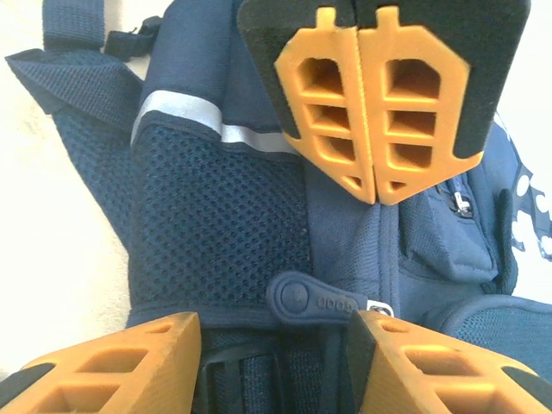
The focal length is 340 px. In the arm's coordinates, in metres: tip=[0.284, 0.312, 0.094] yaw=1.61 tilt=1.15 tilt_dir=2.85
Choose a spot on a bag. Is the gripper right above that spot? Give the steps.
Bag: pixel (217, 210)
Spot straight below the gripper: (276, 327)
Gap right in the image: about -0.018 m
Gap up in the image: about 0.037 m
Image right, in the arm's axes = (cos(yaw), sin(yaw)) = (cos(1.61), sin(1.61)) = (-0.039, 0.999)
Image up, in the arm's axes = (-sin(yaw), cos(yaw)) = (-0.999, -0.039)
Move = gap right * image right + gap up * image up = -0.018 * (-0.039, 0.999) + 0.037 * (-0.999, -0.039) = (-0.036, -0.019) m
Target = tip + move = (0.284, 0.312) + (-0.036, -0.019) = (0.248, 0.293) m
Distance to move = sqrt((-0.036)^2 + (-0.019)^2) = 0.041 m
Lined up (within 0.02 m)? 0.041 >= 0.02, so no
